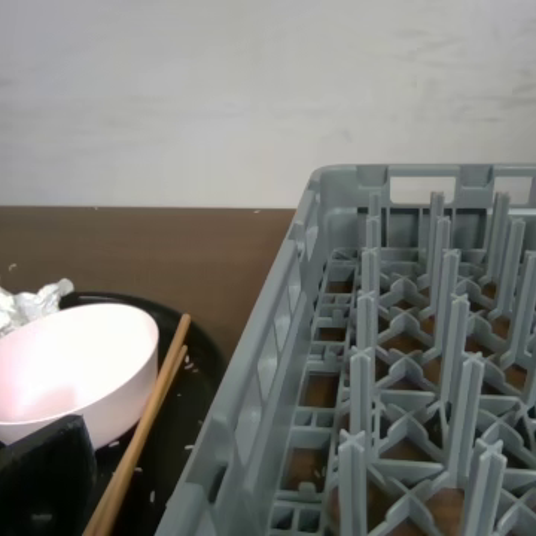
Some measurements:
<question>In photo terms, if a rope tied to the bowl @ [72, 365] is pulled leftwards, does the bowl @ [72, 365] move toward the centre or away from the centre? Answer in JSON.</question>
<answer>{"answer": "away from the centre"}</answer>
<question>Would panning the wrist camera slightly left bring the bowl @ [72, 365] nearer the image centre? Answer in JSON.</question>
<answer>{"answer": "yes"}</answer>
